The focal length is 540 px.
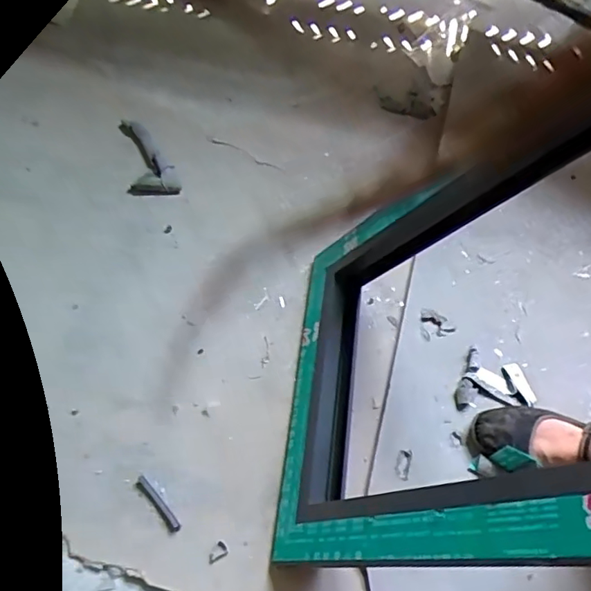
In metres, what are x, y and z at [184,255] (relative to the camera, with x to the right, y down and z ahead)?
(-0.193, -0.069, 0.946)

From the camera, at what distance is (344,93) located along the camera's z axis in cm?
120.3

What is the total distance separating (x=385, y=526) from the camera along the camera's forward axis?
544 mm

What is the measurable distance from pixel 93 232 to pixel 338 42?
0.714 m

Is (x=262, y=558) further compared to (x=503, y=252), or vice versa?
(x=503, y=252)

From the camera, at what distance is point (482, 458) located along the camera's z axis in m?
0.775

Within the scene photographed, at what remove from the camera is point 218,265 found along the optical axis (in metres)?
0.933

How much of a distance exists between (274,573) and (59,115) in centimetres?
88.9

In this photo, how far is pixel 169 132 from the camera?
1.066 m

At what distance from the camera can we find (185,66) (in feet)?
3.830

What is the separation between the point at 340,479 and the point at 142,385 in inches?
12.63

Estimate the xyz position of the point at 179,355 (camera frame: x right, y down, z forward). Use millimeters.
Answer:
(-180, 93, 844)

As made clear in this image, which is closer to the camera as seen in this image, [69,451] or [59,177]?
[69,451]

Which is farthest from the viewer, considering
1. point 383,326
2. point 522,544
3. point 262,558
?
point 383,326

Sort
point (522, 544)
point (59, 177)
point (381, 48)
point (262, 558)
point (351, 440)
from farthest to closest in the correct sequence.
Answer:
point (381, 48)
point (59, 177)
point (351, 440)
point (262, 558)
point (522, 544)

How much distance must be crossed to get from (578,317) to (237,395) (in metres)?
0.585

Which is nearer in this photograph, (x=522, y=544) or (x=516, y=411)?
(x=522, y=544)

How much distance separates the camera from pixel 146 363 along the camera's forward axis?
83.2 cm

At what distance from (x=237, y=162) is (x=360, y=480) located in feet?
2.107

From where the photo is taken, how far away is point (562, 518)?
39.8 cm

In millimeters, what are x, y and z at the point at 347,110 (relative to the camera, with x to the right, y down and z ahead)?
(111, -400, 1172)

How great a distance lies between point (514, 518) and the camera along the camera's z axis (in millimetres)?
429

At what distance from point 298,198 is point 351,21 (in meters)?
0.508
